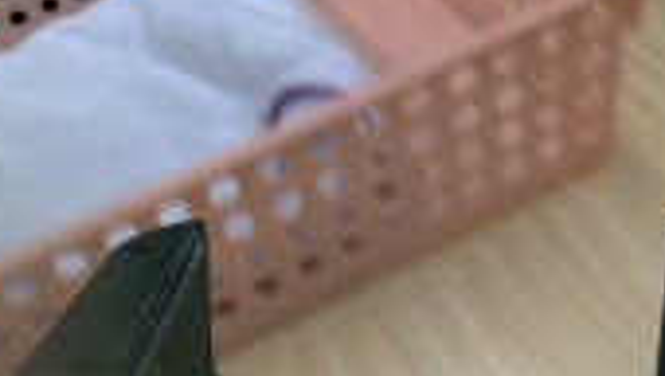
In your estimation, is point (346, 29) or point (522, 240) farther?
point (346, 29)

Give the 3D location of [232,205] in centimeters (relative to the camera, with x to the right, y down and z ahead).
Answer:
(-2.8, 0.5, 24.1)

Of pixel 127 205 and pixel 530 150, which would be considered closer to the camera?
pixel 127 205

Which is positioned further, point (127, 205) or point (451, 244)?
point (451, 244)

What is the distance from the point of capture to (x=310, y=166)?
0.797 ft

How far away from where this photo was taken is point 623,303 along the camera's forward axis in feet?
0.865

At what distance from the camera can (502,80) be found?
25.5 centimetres

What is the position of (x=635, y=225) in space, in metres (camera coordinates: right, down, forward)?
(0.103, 0.013, 0.284)

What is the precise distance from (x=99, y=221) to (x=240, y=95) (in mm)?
101

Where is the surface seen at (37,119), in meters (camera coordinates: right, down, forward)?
(-0.114, -0.026, 0.334)

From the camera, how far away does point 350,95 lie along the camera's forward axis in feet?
0.778

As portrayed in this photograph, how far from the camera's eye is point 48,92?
1.130 ft

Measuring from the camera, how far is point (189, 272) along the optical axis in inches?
3.66

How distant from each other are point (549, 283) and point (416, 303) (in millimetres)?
44

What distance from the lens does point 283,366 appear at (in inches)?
10.85

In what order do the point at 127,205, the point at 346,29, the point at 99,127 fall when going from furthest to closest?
the point at 346,29 → the point at 99,127 → the point at 127,205

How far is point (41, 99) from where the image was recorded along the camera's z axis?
1.119 ft

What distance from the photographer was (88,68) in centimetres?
35.1

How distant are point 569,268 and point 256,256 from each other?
0.338 ft

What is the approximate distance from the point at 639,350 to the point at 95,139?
208mm

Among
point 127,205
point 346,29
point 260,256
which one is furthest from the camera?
point 346,29

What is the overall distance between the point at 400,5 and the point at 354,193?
16.2 centimetres

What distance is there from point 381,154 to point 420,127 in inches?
0.56
